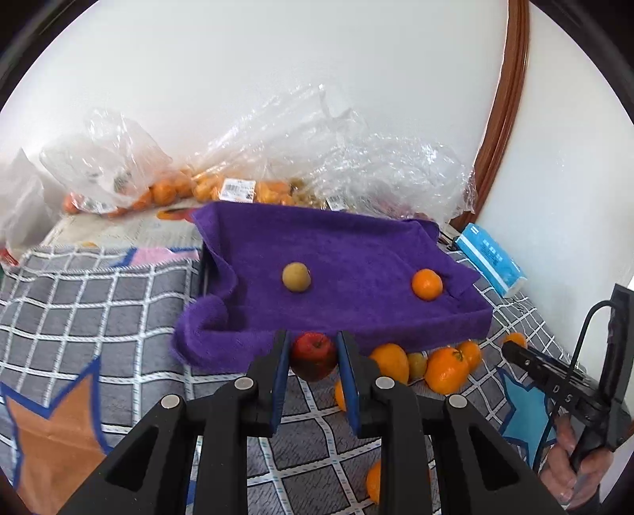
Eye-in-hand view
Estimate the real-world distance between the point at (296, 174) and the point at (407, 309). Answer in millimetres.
I get 275 millimetres.

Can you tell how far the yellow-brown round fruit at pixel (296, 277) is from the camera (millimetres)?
225 millimetres.

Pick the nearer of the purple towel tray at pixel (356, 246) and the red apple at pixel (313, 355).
The red apple is closest.

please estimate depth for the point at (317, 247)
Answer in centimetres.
Depth: 31.2 centimetres.

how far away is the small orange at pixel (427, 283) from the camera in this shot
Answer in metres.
0.269 metres from the camera.

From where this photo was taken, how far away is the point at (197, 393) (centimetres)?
Depth: 13.8 centimetres.

